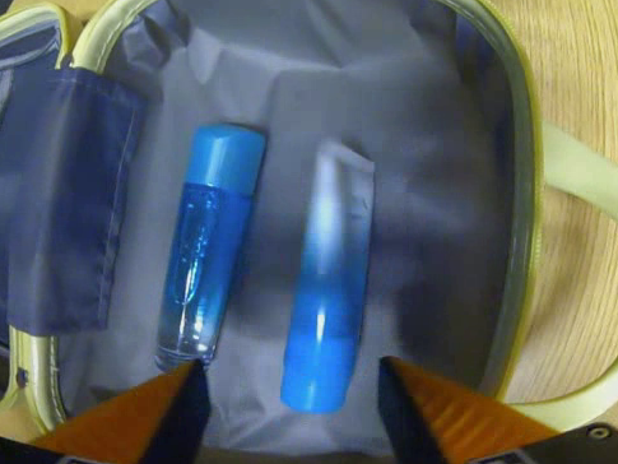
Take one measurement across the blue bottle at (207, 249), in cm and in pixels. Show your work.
Actual span ≈ 3.5 cm
Edges: (174, 242), (236, 256)
Span in pixels = √((236 - 174)² + (256 - 242)²) = 64 px
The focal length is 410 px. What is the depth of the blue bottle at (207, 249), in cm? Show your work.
Depth = focal length × actual span / span in pixels = 410 × 3.5 / 64 = 22.4 cm
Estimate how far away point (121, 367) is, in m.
0.224
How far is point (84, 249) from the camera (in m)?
0.205
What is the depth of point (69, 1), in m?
0.317
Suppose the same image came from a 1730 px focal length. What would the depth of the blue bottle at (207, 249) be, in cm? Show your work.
Depth = focal length × actual span / span in pixels = 1730 × 3.5 / 64 = 94.6 cm
